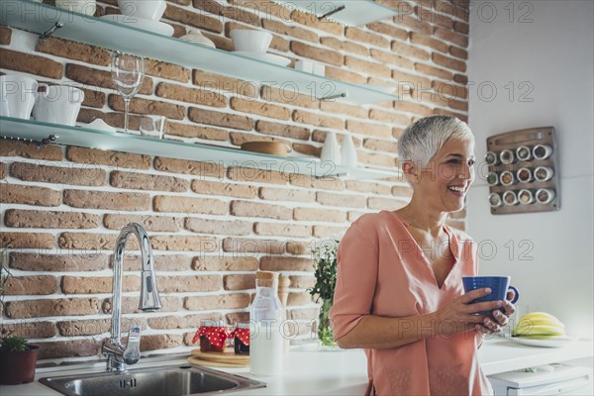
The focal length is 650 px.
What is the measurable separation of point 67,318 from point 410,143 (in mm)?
1227

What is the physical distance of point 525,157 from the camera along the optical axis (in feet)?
10.3

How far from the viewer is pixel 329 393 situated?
72.3 inches

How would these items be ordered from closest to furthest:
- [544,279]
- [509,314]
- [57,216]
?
1. [509,314]
2. [57,216]
3. [544,279]

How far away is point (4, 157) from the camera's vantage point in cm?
201

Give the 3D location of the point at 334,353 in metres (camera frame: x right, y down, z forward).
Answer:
(0.14, 0.60, 2.48)

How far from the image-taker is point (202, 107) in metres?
2.48

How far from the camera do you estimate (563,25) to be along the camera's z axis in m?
3.10

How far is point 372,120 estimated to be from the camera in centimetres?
307

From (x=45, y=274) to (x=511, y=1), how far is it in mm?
2635

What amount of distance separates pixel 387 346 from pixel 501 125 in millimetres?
2036

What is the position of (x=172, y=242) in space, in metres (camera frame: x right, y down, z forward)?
(-0.45, 0.16, 2.36)

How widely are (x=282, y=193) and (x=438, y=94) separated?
3.86 ft

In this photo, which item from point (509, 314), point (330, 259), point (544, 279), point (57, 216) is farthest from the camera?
point (544, 279)

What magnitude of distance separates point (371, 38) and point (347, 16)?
28 cm

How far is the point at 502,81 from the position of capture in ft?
11.1

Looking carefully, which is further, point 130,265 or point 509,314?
point 130,265

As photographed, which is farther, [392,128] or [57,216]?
[392,128]

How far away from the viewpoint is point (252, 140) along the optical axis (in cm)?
262

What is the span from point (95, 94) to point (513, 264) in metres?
2.18

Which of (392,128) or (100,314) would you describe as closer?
(100,314)

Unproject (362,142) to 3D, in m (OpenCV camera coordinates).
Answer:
(0.31, -0.26, 3.02)

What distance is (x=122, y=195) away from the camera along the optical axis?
224 cm
